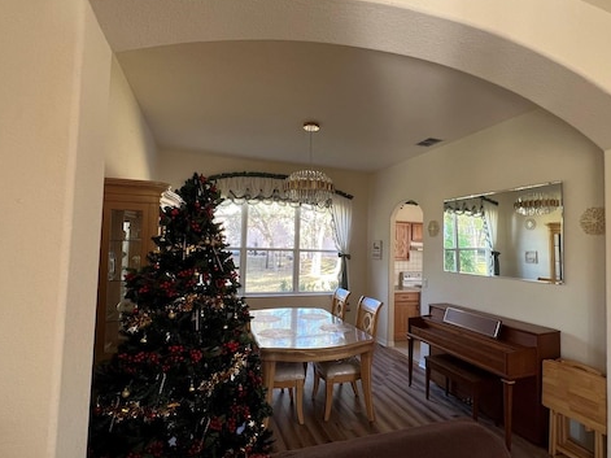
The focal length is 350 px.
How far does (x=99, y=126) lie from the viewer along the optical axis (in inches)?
46.7

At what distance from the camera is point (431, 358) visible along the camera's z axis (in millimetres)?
3235

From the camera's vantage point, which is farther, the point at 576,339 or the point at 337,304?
the point at 337,304

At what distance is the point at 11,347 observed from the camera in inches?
37.5

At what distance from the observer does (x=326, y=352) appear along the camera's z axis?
2.58 m

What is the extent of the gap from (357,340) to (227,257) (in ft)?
4.78

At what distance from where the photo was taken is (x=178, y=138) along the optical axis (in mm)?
4206

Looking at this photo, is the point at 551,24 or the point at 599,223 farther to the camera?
the point at 599,223

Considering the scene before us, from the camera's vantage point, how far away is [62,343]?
979mm

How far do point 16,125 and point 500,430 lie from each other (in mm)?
3510

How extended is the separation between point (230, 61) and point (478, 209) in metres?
2.67

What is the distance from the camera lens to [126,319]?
1638mm

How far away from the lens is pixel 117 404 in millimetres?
1545

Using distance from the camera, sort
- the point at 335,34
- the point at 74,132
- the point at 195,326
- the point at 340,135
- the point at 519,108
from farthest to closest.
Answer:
1. the point at 340,135
2. the point at 519,108
3. the point at 195,326
4. the point at 335,34
5. the point at 74,132

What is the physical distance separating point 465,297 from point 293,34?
3132 millimetres

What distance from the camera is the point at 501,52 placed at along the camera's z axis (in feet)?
4.86

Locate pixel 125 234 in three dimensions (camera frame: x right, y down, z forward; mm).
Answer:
(-1159, 33, 2327)

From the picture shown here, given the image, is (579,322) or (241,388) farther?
(579,322)

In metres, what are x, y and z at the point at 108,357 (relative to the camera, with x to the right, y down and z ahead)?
(-1.19, 0.78, 2.18)

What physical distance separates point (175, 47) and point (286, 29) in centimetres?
121

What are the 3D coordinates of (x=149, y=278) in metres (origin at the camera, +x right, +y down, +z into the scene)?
(-0.72, 0.23, 1.67)

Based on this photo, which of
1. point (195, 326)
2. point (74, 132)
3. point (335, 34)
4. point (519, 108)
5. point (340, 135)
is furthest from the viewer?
point (340, 135)

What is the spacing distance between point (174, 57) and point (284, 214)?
3.27 metres
